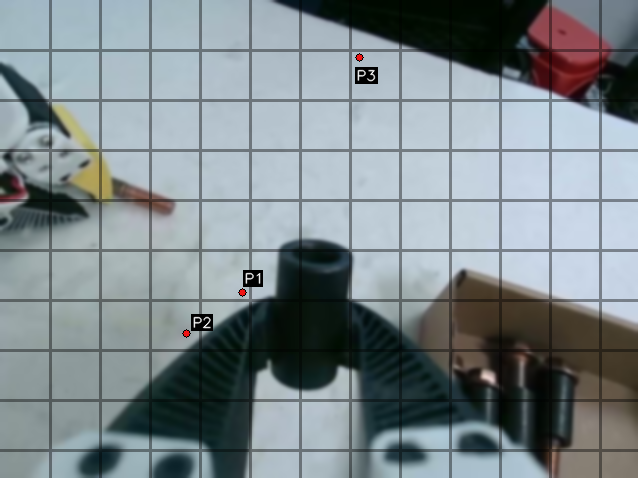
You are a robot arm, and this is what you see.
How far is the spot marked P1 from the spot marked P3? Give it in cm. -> 27.1 centimetres
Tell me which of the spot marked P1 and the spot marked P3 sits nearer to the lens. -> the spot marked P1
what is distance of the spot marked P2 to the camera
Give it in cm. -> 22.8 centimetres
